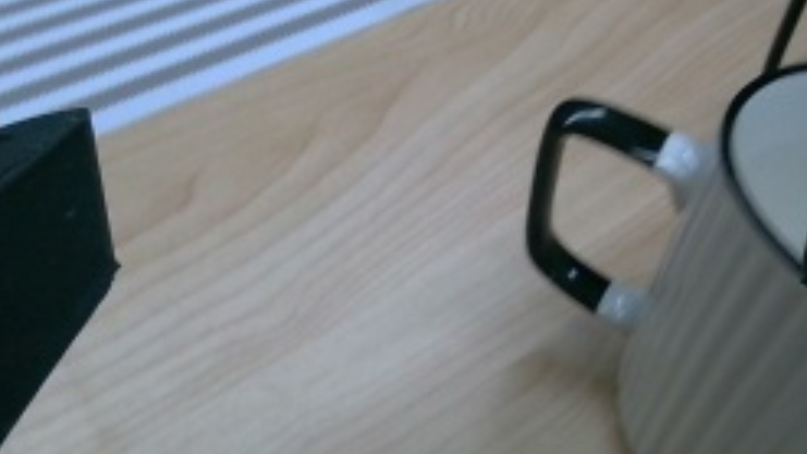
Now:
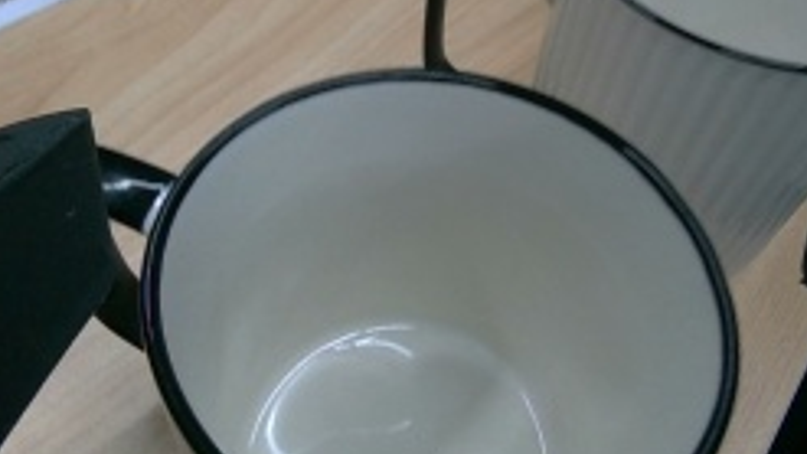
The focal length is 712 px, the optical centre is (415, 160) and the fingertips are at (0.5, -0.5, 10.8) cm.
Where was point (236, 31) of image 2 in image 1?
[549, 50]
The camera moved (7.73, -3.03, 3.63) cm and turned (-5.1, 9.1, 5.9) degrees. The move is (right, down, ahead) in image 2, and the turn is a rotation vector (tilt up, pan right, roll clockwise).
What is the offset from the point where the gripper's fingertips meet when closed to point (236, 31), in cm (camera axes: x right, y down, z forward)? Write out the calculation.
Same point in image 1: (549, 50)
Lens distortion: small
Without the rotation = (549, 50) rotated by (5.1, -9.1, -5.9) degrees = (421, -21)
Disparity in x = 421 - 236 = 185 px
Pixels from centre = 421 - 415 = 6 px
Depth = (focal length * move right - pixels from centre * move ahead) / disparity = (712 * 7.73 - 6 * 3.63) / 185 = (5503.76 - 21.78) / 185 = 5481.98 / 185 = 29.6 cm
Right of the camera = (x - centre x) * depth / focal length = (236 - 415) * 29.6 / 712 = -7.4 cm
Down from the camera = (y - centre y) * depth / focal length = (31 - 160) * 29.6 / 712 = -5.4 cm
Offset = (right, down, depth) - fingertips = (-7.4, -5.4, 29.6) - (0.5, -0.5, 10.8) = (-7.9, -4.9, 18.8) cm
Between the fingers? no
